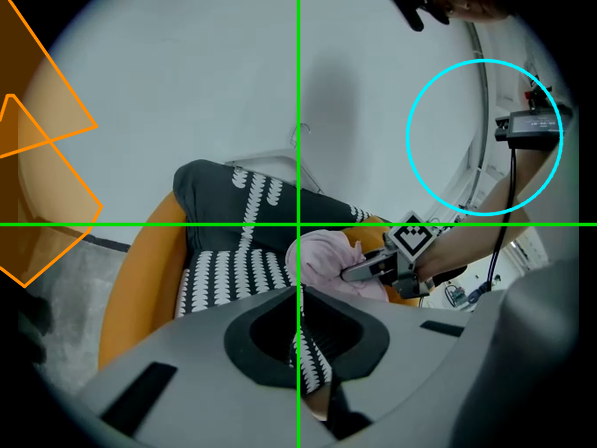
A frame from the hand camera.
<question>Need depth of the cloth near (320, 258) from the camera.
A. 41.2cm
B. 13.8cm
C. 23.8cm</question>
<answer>C.</answer>
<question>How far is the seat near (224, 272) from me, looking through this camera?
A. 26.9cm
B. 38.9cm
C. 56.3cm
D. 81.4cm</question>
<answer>B.</answer>
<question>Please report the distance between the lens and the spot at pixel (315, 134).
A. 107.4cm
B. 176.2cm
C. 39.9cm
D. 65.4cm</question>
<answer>C.</answer>
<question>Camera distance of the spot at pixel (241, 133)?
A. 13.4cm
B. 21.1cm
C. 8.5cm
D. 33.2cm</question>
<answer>D.</answer>
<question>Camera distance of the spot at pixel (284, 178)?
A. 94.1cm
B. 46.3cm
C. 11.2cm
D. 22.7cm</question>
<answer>B.</answer>
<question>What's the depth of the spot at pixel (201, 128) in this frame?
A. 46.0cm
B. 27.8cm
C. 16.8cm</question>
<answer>B.</answer>
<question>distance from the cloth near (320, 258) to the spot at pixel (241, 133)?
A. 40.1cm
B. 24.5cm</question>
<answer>A.</answer>
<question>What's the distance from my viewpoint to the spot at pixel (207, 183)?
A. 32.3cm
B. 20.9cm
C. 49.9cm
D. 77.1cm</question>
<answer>A.</answer>
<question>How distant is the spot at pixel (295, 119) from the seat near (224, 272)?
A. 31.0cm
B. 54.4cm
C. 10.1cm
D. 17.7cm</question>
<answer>B.</answer>
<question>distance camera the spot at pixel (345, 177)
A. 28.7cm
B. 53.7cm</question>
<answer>B.</answer>
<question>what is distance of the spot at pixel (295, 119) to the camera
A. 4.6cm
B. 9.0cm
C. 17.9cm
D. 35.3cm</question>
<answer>D.</answer>
